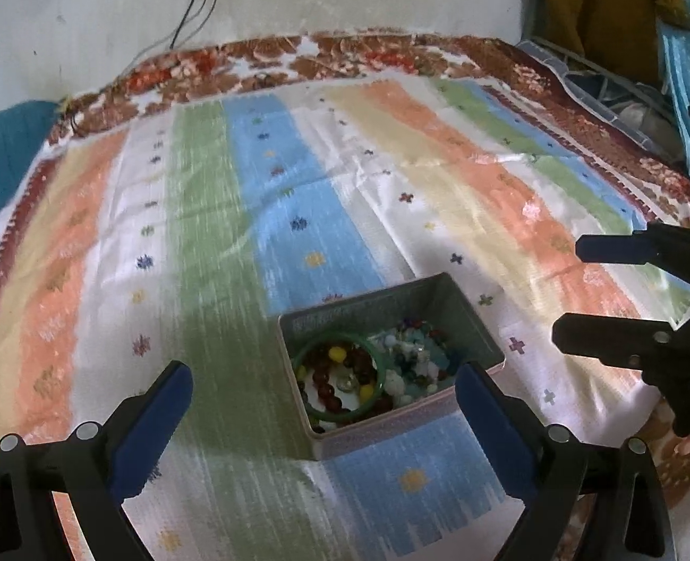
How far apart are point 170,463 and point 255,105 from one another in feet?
2.094

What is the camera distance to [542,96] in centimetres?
81.7

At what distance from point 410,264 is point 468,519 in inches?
9.74

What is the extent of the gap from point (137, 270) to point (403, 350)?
0.956ft

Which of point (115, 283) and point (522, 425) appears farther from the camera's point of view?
point (115, 283)

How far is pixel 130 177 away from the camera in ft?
1.377

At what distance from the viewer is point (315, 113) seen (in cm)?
55.4

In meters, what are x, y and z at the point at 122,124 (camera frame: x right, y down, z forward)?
(-0.509, -0.363, 0.562)

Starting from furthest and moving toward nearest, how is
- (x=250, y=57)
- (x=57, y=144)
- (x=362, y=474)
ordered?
1. (x=250, y=57)
2. (x=57, y=144)
3. (x=362, y=474)

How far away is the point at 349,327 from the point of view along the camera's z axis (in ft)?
0.848

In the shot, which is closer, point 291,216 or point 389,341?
point 389,341

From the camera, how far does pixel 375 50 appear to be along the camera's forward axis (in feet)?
2.545

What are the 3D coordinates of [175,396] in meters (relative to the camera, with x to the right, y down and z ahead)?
(-0.054, 0.038, 0.090)

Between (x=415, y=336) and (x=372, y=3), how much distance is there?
104.2 centimetres

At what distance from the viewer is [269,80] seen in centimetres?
67.5

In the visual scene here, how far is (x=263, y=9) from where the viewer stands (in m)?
0.685

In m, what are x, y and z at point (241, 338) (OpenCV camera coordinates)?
(-0.089, 0.051, 0.271)

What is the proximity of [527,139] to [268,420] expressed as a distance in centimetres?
71.2

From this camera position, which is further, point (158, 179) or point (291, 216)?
point (158, 179)

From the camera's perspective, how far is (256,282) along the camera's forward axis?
0.316 m

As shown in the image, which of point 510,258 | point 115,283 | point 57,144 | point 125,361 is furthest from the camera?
point 57,144

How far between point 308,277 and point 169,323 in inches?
5.66

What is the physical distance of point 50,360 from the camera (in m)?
0.227
